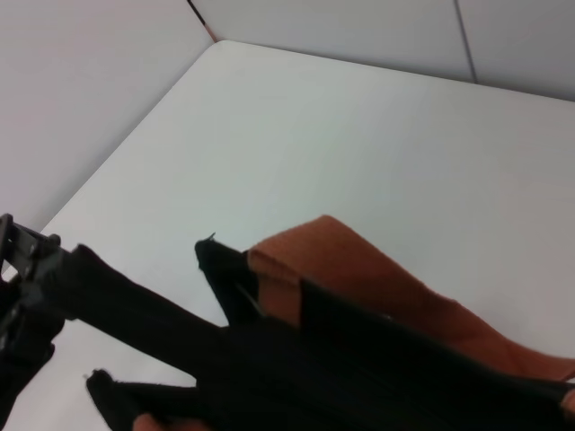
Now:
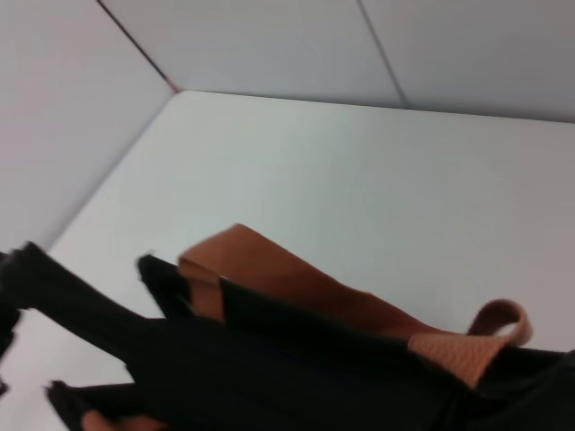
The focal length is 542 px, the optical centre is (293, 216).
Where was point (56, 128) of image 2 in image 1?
[86, 70]
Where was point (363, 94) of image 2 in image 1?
[430, 63]
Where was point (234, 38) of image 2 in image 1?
out of view
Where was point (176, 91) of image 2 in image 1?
[215, 39]
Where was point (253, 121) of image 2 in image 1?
[301, 82]
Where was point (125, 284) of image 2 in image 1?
[153, 246]
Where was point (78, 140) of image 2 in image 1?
[109, 84]
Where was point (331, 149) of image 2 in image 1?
[388, 122]
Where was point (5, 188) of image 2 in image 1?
[30, 130]
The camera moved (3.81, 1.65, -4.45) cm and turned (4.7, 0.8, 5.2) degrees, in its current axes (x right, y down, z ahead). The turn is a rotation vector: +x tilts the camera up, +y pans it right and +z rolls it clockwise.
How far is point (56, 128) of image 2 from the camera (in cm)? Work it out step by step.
Match in image 1: (86, 70)
Lens distortion: small
With the camera's turn undone = (86, 70) rotated by (-4.7, -0.8, -5.2) degrees = (71, 135)
Parallax in x = 71 - 56 = 15 px
Pixels from centre = 71 - 293 = -222 px
Depth = (focal length × move right - pixels from centre × move ahead) / parallax = (542 × 3.81 - (-222) × (-4.45)) / 15 = (2065.02 - 987.9) / 15 = 1077.12 / 15 = 71.8 cm
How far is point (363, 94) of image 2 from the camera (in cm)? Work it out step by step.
Match in image 1: (430, 63)
Lens distortion: small
With the camera's turn undone = (430, 63) rotated by (-4.7, -0.8, -5.2) degrees = (407, 99)
Parallax in x = 407 - 363 = 44 px
Pixels from centre = 407 - 293 = 114 px
Depth = (focal length × move right - pixels from centre × move ahead) / parallax = (542 × 3.81 - 114 × (-4.45)) / 44 = (2065.02 - (-507.3)) / 44 = 2572.32 / 44 = 58.5 cm
